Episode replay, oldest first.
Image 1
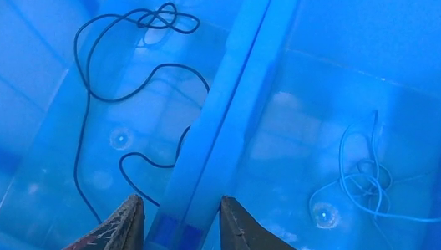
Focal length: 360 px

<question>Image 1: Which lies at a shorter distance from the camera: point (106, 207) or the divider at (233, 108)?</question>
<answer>divider at (233, 108)</answer>
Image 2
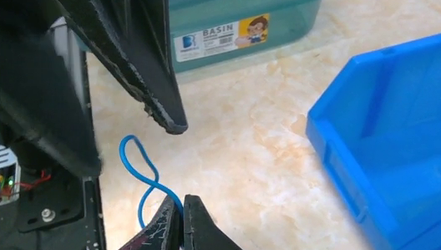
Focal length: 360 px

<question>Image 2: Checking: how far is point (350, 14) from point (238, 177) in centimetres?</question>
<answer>33.8</answer>
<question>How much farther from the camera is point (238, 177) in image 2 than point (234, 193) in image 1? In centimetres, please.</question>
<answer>14.0</answer>
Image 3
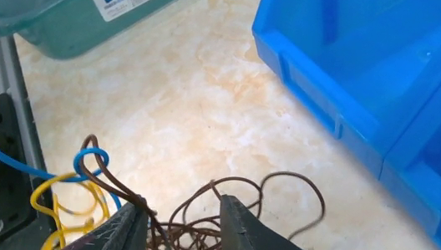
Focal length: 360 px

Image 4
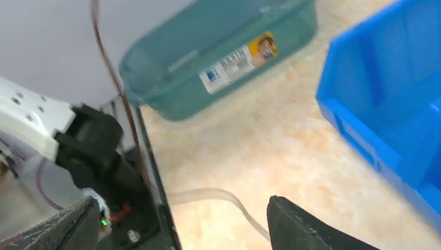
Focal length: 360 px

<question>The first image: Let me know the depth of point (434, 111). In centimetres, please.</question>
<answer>26.8</answer>
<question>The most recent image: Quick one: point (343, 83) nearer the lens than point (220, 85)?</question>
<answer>Yes.</answer>
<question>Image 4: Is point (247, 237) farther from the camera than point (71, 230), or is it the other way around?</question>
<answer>point (247, 237)</answer>
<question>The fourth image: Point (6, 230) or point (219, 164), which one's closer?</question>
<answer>point (219, 164)</answer>
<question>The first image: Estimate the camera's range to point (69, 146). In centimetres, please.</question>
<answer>25.7</answer>
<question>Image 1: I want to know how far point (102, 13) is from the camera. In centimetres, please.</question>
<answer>28.7</answer>
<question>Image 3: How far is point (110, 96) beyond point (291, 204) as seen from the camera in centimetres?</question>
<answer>12.2</answer>
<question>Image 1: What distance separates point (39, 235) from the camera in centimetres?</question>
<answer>23.7</answer>
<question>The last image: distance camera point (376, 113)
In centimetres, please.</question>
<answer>44.3</answer>
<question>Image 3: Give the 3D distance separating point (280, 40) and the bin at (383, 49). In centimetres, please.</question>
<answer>10.1</answer>
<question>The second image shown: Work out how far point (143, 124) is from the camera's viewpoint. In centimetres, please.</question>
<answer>45.5</answer>
